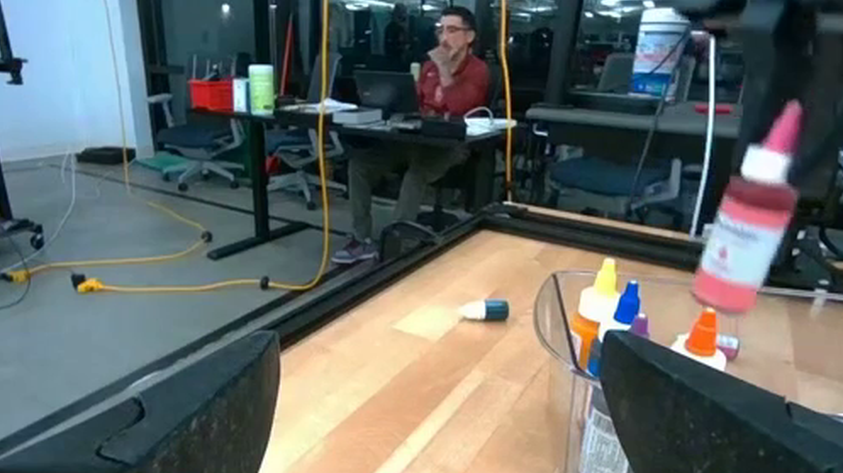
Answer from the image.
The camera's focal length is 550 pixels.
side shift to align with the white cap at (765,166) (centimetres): right: 18
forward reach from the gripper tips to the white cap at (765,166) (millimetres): 191
